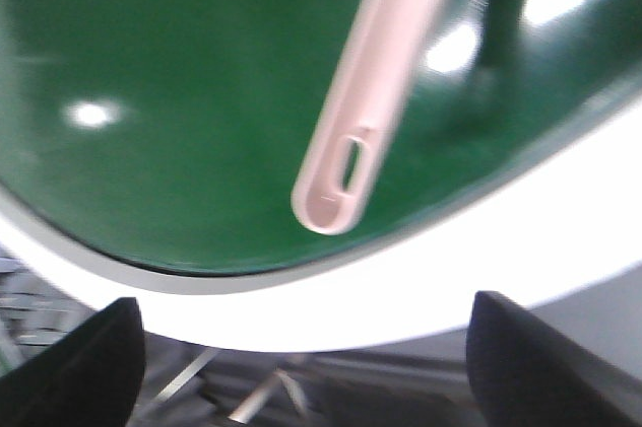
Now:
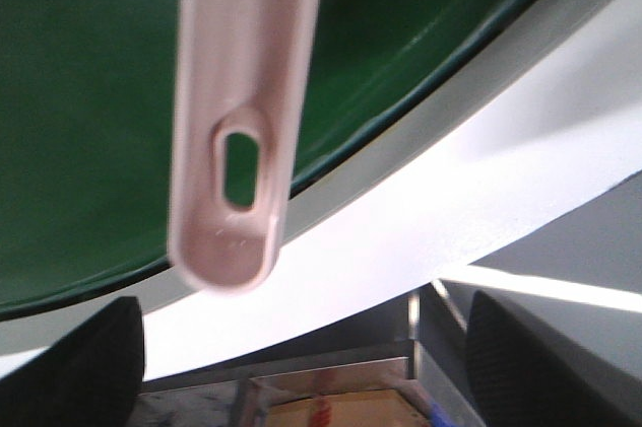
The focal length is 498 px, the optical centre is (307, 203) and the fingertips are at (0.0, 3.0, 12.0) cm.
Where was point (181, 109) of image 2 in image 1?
[331, 115]
